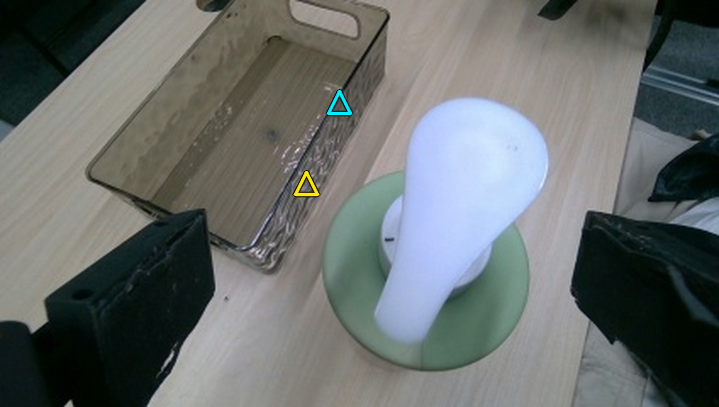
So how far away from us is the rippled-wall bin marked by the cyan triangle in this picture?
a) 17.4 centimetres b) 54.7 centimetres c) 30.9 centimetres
c
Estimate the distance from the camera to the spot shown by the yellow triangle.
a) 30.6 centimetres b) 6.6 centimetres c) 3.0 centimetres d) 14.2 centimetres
a
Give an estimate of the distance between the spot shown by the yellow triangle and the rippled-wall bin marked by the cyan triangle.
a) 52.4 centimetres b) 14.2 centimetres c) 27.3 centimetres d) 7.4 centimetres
d
